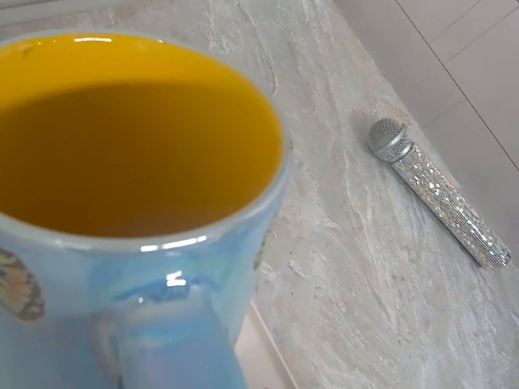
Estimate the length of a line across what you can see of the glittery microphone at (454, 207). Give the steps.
Real span ≈ 24.0 cm
Opposite edges: (374, 123), (507, 263)
Span in pixels = sqrt((507 - 374)^2 + (263 - 123)^2) = 193 px
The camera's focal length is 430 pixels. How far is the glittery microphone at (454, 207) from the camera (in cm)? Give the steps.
Distance from the camera = focal length * real span / span in pixels = 430 * 24.0 / 193 = 53.5 cm
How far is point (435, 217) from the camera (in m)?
0.58
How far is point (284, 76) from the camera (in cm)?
57.2
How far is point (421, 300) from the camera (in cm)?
50.9
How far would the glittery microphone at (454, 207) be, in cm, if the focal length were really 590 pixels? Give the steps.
Distance from the camera = focal length * real span / span in pixels = 590 * 24.0 / 193 = 73.4 cm
